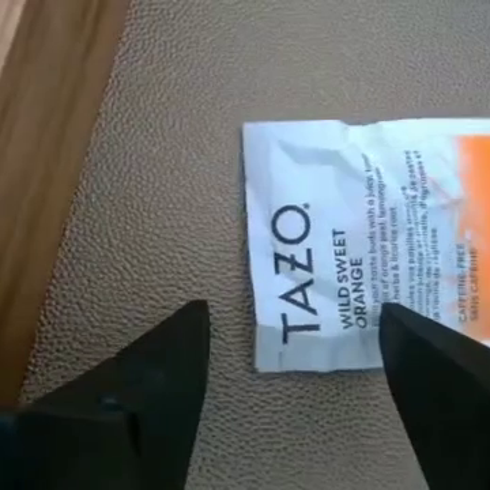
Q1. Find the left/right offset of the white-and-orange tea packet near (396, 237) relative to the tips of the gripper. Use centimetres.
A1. right by 2.6 centimetres

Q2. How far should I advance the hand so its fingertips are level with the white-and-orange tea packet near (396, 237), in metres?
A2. 0.013 metres

